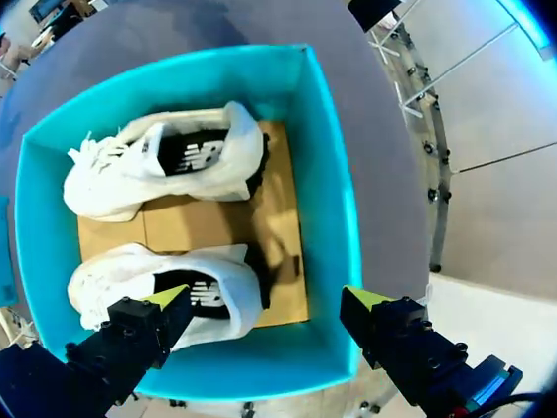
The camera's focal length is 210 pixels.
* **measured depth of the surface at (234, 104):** 152 mm
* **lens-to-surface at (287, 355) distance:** 182 mm
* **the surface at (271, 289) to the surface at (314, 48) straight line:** 416 mm
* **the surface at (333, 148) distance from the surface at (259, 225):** 152 mm
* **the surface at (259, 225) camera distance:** 266 mm
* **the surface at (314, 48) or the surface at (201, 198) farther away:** the surface at (314, 48)
